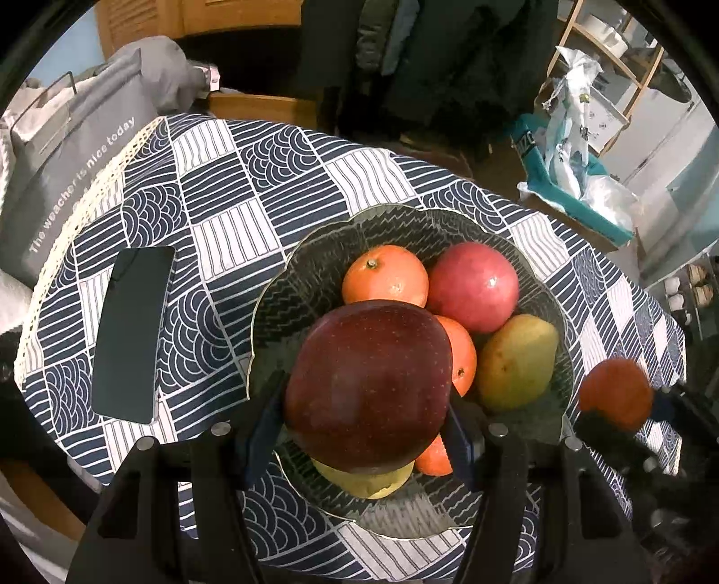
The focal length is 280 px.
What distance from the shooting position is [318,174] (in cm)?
25.1

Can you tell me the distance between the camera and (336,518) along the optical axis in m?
0.15

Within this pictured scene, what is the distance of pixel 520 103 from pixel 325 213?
49.3cm

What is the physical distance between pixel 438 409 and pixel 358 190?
0.726ft

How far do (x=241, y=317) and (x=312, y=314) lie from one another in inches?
2.29

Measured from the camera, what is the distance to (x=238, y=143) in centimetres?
25.2

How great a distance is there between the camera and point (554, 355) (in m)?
0.16

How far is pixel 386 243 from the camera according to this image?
0.24 metres

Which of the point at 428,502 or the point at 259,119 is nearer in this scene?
the point at 428,502

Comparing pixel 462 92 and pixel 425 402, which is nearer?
pixel 425 402

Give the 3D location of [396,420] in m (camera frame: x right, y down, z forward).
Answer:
(0.012, 0.036, 0.079)

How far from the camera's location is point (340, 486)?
13.0 cm

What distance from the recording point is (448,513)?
0.16 m

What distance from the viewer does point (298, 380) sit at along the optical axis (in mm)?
90

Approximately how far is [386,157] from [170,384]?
296 millimetres

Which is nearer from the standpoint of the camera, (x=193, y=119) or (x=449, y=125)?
(x=193, y=119)

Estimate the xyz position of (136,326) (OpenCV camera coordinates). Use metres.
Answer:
(-0.188, 0.020, 0.178)

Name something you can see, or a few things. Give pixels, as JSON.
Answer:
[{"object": "wooden shelf", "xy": [615, 59]}]
